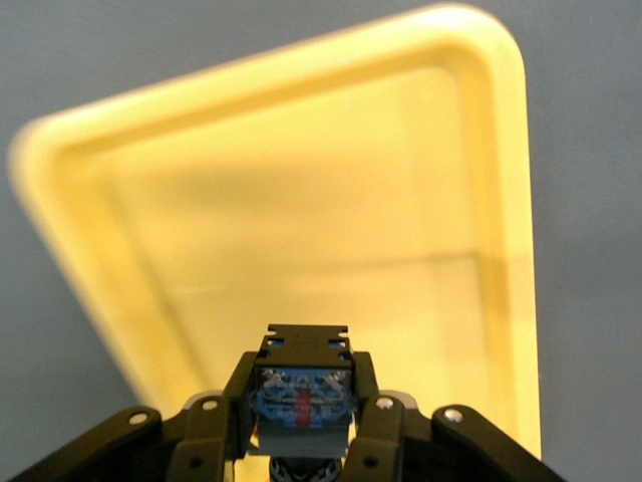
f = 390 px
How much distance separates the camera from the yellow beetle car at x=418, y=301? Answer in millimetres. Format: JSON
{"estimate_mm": null}
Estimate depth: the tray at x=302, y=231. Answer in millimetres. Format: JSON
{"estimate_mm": 243}
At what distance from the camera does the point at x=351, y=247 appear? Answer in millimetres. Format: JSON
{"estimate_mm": 246}
